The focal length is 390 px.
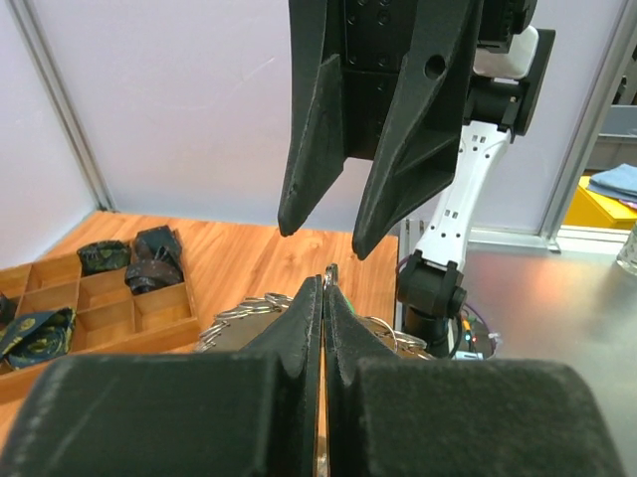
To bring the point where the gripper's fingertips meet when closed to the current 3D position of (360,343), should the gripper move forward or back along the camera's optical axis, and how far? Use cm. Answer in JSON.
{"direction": "back", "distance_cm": 6.3}

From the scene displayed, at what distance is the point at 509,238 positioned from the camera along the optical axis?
0.786m

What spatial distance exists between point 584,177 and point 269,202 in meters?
1.010

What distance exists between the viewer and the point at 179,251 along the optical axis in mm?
686

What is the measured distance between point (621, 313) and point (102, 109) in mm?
1050

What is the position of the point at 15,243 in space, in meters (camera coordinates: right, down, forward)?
(-0.600, 0.004, 0.745)

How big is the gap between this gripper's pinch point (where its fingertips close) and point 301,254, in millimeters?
620

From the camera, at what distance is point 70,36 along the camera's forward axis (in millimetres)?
733

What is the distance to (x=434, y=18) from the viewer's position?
0.485 feet

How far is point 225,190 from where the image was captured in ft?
2.883

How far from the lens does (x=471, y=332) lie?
60.0cm

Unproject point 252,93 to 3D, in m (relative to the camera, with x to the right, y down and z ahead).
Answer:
(-0.138, -0.283, 0.738)

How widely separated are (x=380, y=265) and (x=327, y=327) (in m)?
0.646

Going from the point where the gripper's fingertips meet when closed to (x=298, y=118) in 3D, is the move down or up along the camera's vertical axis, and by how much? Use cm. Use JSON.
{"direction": "up", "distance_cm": 7.4}

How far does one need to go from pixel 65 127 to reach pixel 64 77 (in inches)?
4.12

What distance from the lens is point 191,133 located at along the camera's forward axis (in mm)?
811

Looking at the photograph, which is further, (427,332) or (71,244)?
(71,244)

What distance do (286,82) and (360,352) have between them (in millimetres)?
713

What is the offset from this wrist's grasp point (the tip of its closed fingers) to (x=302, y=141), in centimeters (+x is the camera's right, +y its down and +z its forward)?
(-0.9, -6.3, 2.2)

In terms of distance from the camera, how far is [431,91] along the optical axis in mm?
152

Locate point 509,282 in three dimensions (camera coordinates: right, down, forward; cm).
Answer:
(32.9, 7.3, 69.1)

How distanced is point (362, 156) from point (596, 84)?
60.5cm

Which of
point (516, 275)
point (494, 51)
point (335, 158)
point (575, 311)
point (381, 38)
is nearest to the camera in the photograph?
point (381, 38)

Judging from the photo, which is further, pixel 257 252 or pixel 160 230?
pixel 257 252

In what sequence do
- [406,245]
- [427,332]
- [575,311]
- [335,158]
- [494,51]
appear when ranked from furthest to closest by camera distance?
[406,245]
[575,311]
[427,332]
[494,51]
[335,158]

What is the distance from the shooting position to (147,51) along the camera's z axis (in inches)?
28.51

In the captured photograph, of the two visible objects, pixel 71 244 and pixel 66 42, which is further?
pixel 71 244
